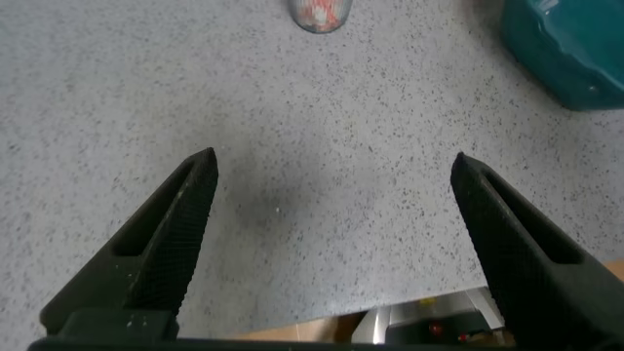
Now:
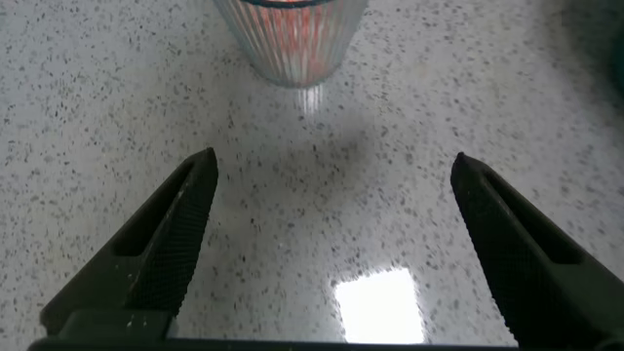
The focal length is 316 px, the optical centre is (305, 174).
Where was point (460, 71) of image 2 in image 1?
[415, 32]
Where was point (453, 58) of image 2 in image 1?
[410, 25]
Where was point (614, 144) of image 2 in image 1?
[506, 76]
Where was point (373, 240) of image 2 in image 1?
[361, 118]
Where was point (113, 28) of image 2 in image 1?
out of view
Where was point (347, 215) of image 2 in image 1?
[345, 103]
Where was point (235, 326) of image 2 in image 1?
[272, 161]
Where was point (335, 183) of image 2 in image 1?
[339, 85]
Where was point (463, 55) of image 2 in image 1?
[416, 23]
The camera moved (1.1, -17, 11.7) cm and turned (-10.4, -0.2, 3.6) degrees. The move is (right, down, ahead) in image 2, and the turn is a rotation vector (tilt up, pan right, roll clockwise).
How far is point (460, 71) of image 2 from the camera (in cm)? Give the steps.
Same point in image 1: (415, 32)
Lens distortion: small
Corrected for the turn = (415, 32) rotated by (10.4, 0.2, -3.6) degrees = (416, -52)
Parallax in y = -52 - 71 = -123 px
Pixels from centre = -52 - 174 = -226 px
Depth = (focal length · move down - pixels from centre · move ahead) / parallax = (316 · (-17) - (-226) · 11.7) / (-123) = (-5372 - (-2644.2)) / (-123) = -2727.8 / (-123) = 22.2 cm
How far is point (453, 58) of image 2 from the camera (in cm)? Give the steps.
Same point in image 1: (410, 25)
Lens distortion: small
Corrected for the turn = (410, 25) rotated by (10.4, 0.2, -3.6) degrees = (411, -60)
Parallax in y = -60 - 58 = -118 px
Pixels from centre = -60 - 174 = -234 px
Depth = (focal length · move down - pixels from centre · move ahead) / parallax = (316 · (-17) - (-234) · 11.7) / (-118) = (-5372 - (-2737.8)) / (-118) = -2634.2 / (-118) = 22.3 cm
